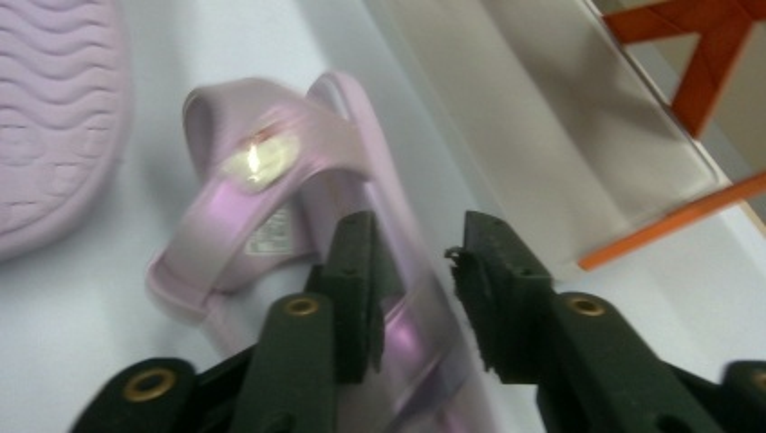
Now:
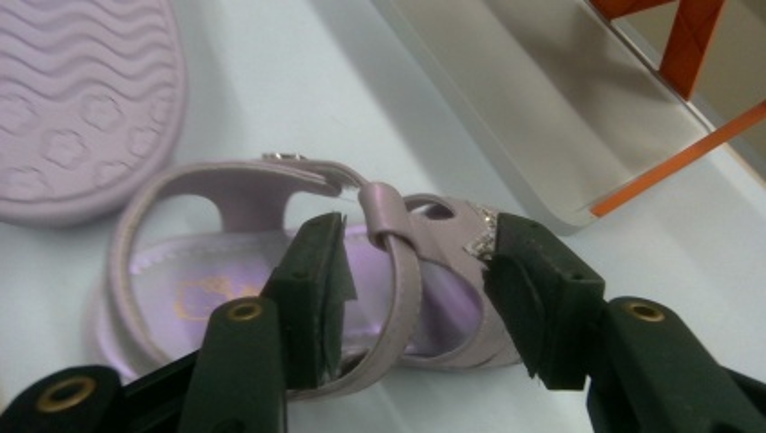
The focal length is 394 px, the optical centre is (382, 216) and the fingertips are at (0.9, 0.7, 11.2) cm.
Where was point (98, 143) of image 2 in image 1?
[4, 179]
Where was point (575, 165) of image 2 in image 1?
[567, 207]
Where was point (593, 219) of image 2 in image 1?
[580, 273]
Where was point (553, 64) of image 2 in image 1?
[556, 89]
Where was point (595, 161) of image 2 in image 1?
[589, 204]
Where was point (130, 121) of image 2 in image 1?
[48, 154]
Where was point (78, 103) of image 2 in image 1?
out of view
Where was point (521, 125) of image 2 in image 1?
[512, 157]
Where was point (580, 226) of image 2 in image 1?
[564, 280]
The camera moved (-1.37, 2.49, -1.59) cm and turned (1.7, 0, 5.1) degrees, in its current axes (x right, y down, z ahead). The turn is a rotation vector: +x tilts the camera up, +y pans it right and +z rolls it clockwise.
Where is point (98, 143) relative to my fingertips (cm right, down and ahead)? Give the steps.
Same point in image 1: (4, 179)
Lens distortion: small
Corrected for the turn = (4, 179) rotated by (-1.7, 0, -5.1) degrees = (3, 224)
Parallax in x = 3 - 98 = -95 px
Pixels from centre = 3 - 382 = -379 px
Depth = (focal length · move right - pixels from centre · move ahead) / parallax = (394 · (-1.37) - (-379) · (-1.59)) / (-95) = (-539.78 - 602.61) / (-95) = -1142.39 / (-95) = 12.0 cm
Right of the camera = (x - centre x) · depth / focal length = (98 - 382) · 12.0 / 394 = -8.6 cm
Down from the camera = (y - centre y) · depth / focal length = (143 - 216) · 12.0 / 394 = -2.2 cm
From the fingertips = (right, down, depth) - fingertips = (-8.6, -2.2, 12.0) - (0.9, 0.7, 11.2) = (-9.5, -2.9, 0.8) cm
Would the fingertips close on that exact spot? no
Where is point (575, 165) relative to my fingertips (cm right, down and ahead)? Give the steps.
Same point in image 1: (567, 207)
Lens distortion: small
Corrected for the turn = (567, 207) rotated by (-1.7, 0, -5.1) degrees = (566, 202)
Parallax in y = 202 - 165 = 37 px
Pixels from centre = 202 - 216 = -14 px
Depth = (focal length · move down - pixels from centre · move ahead) / parallax = (394 · 2.49 - (-14) · (-1.59)) / 37 = (981.06 - 22.26) / 37 = 958.8 / 37 = 25.9 cm
Right of the camera = (x - centre x) · depth / focal length = (575 - 382) · 25.9 / 394 = 12.7 cm
Down from the camera = (y - centre y) · depth / focal length = (165 - 216) · 25.9 / 394 = -3.4 cm
From the fingertips = (right, down, depth) - fingertips = (12.7, -3.4, 25.9) - (0.9, 0.7, 11.2) = (11.8, -4.1, 14.7) cm
Would the fingertips close on that exact spot? no
